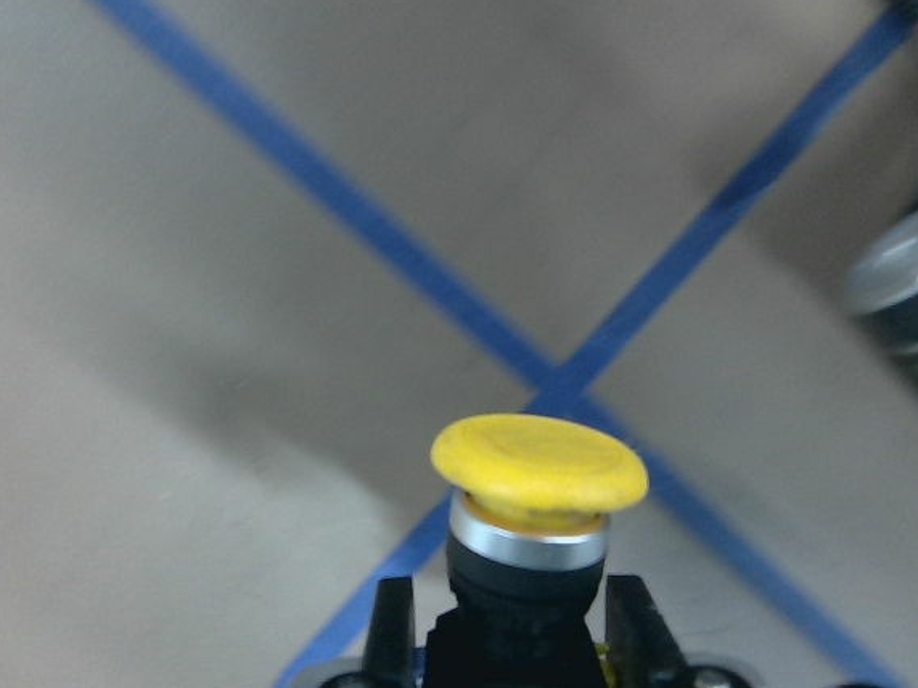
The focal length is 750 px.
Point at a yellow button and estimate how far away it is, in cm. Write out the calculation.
Location: (536, 471)
Endpoints: (433, 463), (646, 480)
Apparent size = √((646 - 433)² + (480 - 463)²) = 214 px
Real size ≈ 4.2 cm
Depth = focal length × real size / apparent size = 750 × 4.2 / 214 = 14.7 cm
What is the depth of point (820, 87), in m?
0.205
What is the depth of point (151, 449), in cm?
21.1
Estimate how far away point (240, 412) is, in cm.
21.0
